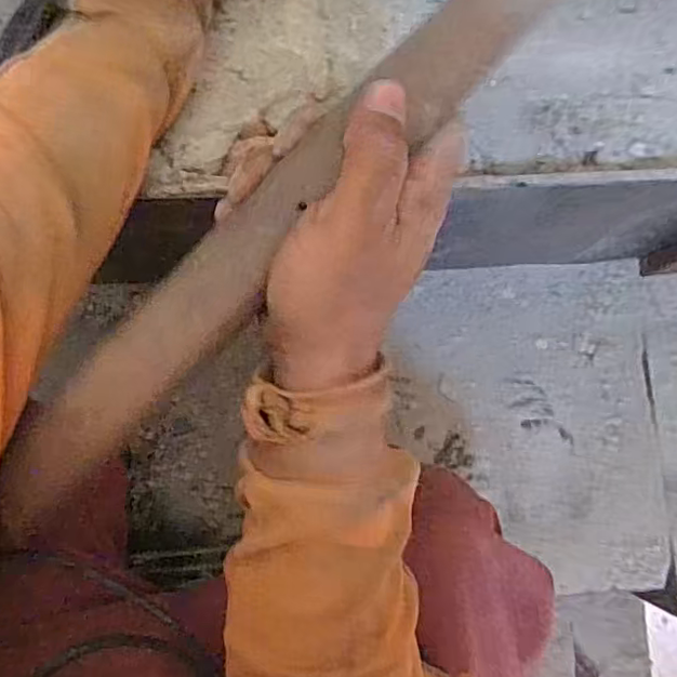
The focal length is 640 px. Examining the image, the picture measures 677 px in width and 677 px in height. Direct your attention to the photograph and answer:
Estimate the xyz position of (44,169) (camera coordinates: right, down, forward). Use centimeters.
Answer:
(-12.5, -7.1, 25.7)

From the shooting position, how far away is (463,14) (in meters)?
0.250

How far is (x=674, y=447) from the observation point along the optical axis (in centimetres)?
55.0

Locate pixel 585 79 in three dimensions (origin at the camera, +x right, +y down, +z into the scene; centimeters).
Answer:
(13.6, -14.7, 39.4)

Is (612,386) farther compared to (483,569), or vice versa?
(612,386)

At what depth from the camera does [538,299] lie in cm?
57.0

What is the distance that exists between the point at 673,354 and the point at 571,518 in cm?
15.5

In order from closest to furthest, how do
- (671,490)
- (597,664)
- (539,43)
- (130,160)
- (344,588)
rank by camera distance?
(344,588) → (130,160) → (539,43) → (671,490) → (597,664)

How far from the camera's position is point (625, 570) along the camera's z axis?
54.0 cm

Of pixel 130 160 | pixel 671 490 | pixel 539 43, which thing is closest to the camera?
pixel 130 160

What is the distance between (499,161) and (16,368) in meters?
0.287

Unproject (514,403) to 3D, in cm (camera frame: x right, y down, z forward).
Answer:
(14.0, 5.5, 55.8)

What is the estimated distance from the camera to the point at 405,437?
533 mm

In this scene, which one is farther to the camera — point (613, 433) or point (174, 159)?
point (613, 433)

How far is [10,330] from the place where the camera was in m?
0.241

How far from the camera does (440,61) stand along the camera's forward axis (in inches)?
9.92

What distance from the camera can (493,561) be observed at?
399 millimetres

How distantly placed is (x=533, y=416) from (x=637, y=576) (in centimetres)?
14.4

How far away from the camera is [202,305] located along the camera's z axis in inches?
10.20

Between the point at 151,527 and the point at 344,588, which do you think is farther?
the point at 151,527

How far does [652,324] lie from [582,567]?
7.98 inches

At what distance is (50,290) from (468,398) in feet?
1.241

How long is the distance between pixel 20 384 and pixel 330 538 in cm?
14.1
